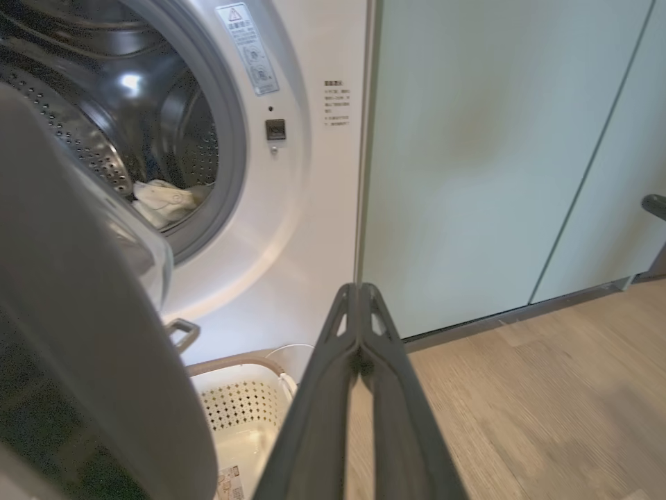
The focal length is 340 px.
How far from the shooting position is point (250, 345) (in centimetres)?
49.4

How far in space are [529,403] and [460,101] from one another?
2.002 ft

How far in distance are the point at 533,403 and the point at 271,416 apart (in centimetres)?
51.9

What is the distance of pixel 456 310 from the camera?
0.61 metres

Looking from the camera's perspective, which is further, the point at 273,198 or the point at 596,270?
the point at 596,270

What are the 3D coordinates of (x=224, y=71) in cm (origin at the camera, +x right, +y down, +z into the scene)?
(-10.2, -16.7, 31.7)

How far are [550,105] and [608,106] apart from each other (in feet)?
0.39

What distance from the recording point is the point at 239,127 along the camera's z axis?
0.35 meters

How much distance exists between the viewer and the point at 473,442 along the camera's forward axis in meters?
0.59

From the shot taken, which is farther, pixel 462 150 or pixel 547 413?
pixel 547 413

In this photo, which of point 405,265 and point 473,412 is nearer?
point 405,265

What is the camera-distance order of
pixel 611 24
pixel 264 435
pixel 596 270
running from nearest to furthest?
pixel 611 24, pixel 264 435, pixel 596 270

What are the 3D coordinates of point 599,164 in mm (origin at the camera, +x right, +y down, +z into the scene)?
(435, -139, 512)

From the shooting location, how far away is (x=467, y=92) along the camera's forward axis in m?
0.38

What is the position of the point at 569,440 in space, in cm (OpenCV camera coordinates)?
(43.4, 35.2, 58.5)

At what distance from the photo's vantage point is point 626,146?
50.9 centimetres

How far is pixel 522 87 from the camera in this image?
15.52 inches

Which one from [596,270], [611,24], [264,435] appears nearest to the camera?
[611,24]

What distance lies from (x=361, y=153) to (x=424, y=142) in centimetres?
8.1

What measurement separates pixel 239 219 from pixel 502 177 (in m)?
0.36

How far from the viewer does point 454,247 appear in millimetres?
512

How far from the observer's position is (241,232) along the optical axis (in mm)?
408

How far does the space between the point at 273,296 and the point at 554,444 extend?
57.4 cm
